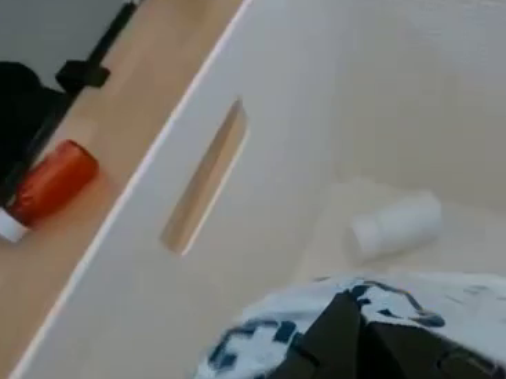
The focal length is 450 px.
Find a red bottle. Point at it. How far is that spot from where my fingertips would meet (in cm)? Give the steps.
Where the fingertips would meet: at (354, 311), depth ≈ 10.9 cm
Red bottle: at (58, 177), depth ≈ 41.3 cm
Ahead = object depth - fingertip depth = 41.3 - 10.9 = 30.4 cm
Right of the fingertips ≈ -24.5 cm
Down from the fingertips ≈ -7.2 cm
Total distance = √(ahead² + right² + down²) = √(30.4² + (-24.5)² + (-7.2)²) = 39.7 cm
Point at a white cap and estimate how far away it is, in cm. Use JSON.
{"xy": [0, 221], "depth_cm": 38.9}
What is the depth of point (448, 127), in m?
0.30
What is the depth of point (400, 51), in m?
0.26
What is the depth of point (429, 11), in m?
0.23
